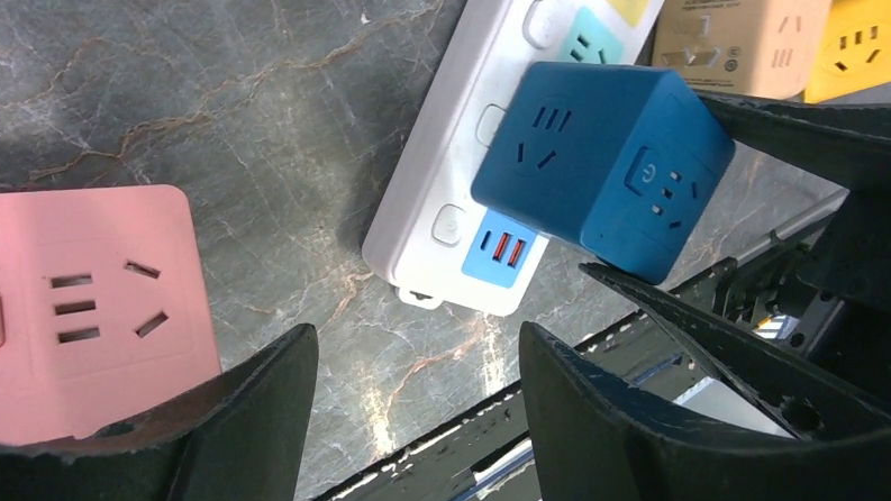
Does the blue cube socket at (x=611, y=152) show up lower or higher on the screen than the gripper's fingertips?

The blue cube socket at (x=611, y=152) is higher in the photo.

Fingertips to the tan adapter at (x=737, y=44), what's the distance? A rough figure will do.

Roughly 208 mm.

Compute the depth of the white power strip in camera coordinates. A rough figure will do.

It's about 194 mm away.

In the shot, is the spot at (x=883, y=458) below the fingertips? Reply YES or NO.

YES.

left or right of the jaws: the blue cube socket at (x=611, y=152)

It's right for the blue cube socket at (x=611, y=152).

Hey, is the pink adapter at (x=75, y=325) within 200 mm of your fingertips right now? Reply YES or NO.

YES.

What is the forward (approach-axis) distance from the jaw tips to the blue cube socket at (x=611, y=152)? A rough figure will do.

About 42 mm along the axis.

